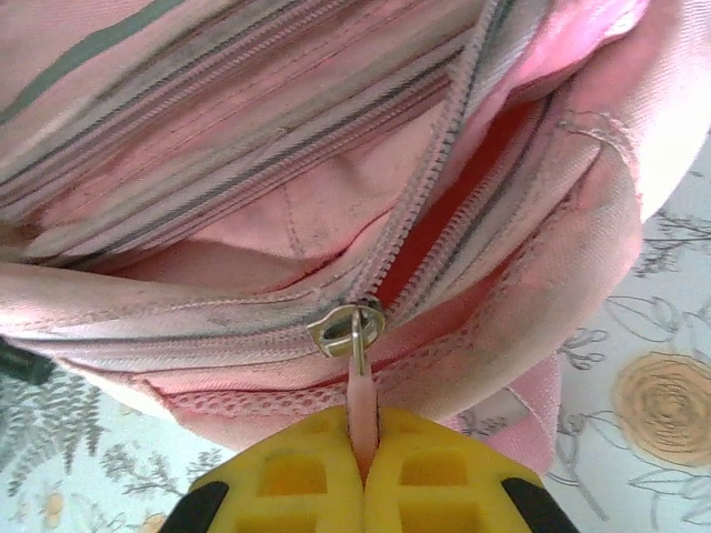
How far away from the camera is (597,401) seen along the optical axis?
0.162m

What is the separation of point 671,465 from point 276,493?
0.150 m

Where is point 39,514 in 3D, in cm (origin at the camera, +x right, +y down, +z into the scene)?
(-17.8, 13.9, 24.0)

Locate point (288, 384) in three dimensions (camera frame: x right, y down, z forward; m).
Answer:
(-0.019, 0.031, 0.115)

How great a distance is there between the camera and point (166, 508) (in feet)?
0.701

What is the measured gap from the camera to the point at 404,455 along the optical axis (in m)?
0.071

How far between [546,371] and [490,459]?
0.370 feet

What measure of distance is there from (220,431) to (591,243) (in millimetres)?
111

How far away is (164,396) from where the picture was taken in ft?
0.388

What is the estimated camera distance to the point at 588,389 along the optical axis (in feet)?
0.539

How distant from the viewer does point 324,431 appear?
8.0 cm

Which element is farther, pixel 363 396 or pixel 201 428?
pixel 201 428

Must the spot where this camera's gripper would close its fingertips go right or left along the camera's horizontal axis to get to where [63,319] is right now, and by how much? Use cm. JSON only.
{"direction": "left", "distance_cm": 7.3}

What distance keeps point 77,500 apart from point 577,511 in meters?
0.248

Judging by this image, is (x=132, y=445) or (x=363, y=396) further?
(x=132, y=445)

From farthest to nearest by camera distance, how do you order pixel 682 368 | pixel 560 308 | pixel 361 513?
pixel 682 368, pixel 560 308, pixel 361 513

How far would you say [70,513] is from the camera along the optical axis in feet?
0.763

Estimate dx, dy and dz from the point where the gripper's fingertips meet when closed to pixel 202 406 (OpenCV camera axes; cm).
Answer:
(-4.4, 0.3, 2.5)

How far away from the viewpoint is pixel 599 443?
15.9 centimetres

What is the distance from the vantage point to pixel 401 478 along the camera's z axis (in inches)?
2.66

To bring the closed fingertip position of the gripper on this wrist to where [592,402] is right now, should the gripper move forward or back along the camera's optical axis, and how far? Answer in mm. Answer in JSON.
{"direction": "forward", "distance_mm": 69}

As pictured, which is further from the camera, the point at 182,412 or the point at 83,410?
the point at 83,410

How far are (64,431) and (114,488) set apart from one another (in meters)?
0.052

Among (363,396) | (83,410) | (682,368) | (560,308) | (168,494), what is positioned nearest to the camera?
(363,396)

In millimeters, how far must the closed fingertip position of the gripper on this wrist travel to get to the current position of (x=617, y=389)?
118

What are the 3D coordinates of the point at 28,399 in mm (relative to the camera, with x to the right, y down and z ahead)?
(-205, 83, 266)

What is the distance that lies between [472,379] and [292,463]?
0.063 meters
